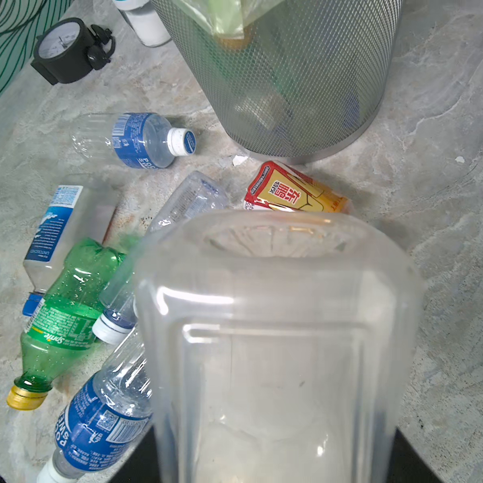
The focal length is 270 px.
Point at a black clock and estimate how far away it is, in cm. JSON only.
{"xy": [70, 54], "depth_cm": 46.0}
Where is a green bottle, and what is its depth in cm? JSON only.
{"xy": [57, 337], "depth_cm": 25.8}
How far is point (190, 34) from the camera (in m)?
0.199
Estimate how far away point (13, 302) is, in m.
0.353
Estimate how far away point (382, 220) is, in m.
0.279
